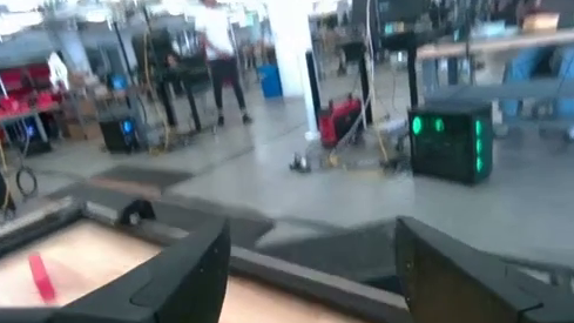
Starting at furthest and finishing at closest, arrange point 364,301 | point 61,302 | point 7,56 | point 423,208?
point 7,56 → point 423,208 → point 61,302 → point 364,301

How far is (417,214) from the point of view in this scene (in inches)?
88.83

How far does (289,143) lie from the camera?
4.26 m

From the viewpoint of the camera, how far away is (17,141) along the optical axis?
495.6 cm

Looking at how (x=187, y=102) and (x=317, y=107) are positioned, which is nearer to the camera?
(x=317, y=107)

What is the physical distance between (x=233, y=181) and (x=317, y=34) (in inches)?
92.79

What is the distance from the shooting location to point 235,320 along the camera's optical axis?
1.250 feet

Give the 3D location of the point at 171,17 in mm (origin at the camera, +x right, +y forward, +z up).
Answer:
(-1484, 4938, 1859)

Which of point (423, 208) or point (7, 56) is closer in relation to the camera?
point (423, 208)

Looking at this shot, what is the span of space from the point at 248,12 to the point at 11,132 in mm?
3491

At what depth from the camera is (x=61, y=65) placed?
486.6cm

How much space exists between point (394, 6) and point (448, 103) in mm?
782

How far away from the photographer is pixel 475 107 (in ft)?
7.94

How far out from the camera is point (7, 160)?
4.88m

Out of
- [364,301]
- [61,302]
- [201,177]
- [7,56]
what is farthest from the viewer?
[7,56]

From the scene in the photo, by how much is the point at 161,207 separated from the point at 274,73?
121.52 inches

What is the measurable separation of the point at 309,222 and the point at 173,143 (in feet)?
10.70

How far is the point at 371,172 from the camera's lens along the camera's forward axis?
9.977 feet

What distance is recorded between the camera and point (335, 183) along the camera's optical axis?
2978mm

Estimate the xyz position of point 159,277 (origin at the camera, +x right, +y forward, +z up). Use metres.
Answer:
(-0.023, 0.068, -0.021)

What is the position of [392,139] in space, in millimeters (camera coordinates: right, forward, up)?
(991, 3637, 208)

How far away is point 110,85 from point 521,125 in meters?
4.67
